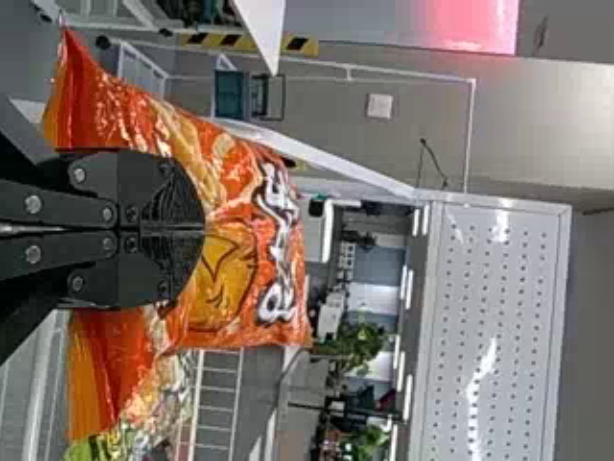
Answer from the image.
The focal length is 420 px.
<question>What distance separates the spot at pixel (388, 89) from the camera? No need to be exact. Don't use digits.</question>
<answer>two hundred twenty centimetres</answer>
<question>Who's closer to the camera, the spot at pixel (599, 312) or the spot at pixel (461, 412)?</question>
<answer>the spot at pixel (461, 412)</answer>
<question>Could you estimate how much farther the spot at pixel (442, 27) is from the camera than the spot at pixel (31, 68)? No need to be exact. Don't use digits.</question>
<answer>seventy-eight centimetres</answer>
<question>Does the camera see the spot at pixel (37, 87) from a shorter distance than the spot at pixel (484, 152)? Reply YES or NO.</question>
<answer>YES</answer>
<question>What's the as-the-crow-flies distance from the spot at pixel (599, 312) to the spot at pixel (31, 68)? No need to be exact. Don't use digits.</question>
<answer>three hundred twelve centimetres</answer>
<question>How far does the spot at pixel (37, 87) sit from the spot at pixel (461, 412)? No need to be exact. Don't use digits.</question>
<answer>one hundred sixty-nine centimetres</answer>
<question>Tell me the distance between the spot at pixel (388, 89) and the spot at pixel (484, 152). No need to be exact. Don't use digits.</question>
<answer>sixty-one centimetres</answer>
